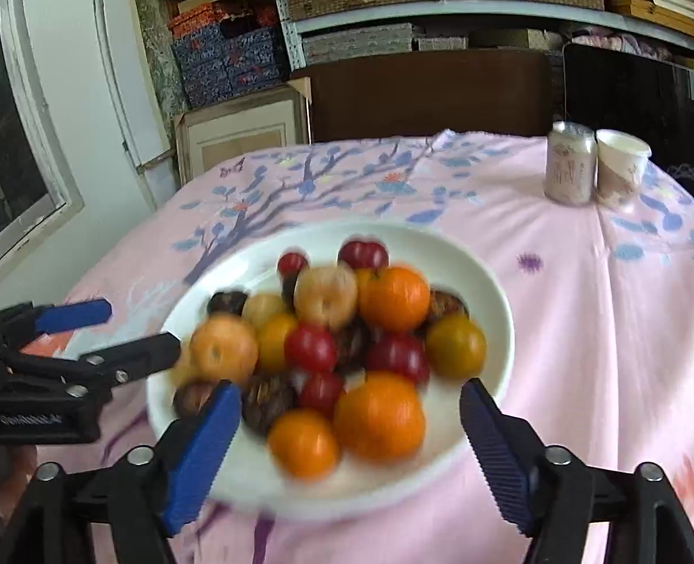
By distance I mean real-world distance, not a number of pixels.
Input: The spot at pixel 435,370 to the spot at pixel 566,142, how far?
Output: Roughly 31.2 cm.
Input: What's the z-distance of the spot at pixel 435,370 from the camera?
Output: Roughly 20.6 cm.
Input: Camera-wise, the spot at pixel 84,205 or the spot at pixel 167,446, which is closer?
Output: The spot at pixel 167,446.
Input: What's the camera depth reading for the spot at pixel 443,129?
Output: Roughly 107.3 cm.
Input: Work out which of the spot at pixel 84,71 and the spot at pixel 180,476 is closer to the camera.
Output: The spot at pixel 180,476.
Input: Quick one: depth of the spot at pixel 566,142?
Output: Roughly 32.5 cm.
